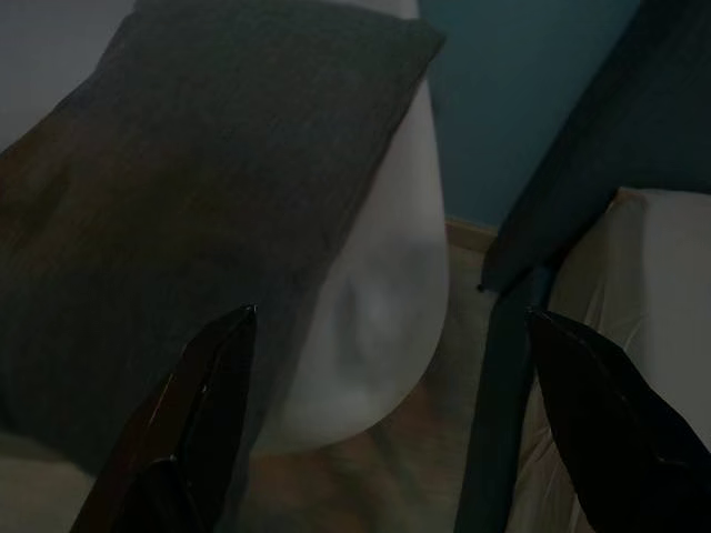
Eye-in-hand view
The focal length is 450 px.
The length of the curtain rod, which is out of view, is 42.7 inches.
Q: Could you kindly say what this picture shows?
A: It shows a dark room seen from a gripper, with grey fabric draped over a rounded white surface on the left and a pale, dark-framed piece that resembles a bed on the right.
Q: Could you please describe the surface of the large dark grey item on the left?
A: It looks like plain, soft fabric, with a faint brownish tint towards its left side.
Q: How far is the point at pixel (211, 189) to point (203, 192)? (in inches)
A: 0.2
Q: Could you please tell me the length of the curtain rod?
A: 42.7 inches
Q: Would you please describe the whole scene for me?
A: This is a dimly lit indoor view with two dark gripper fingers reaching in from the bottom. On the left, a dark grey fabric item lies over a smooth white surface with a rounded corner. On the right, something pale sits against a dark bluish-green frame, with a teal wall behind and a brownish floor below.
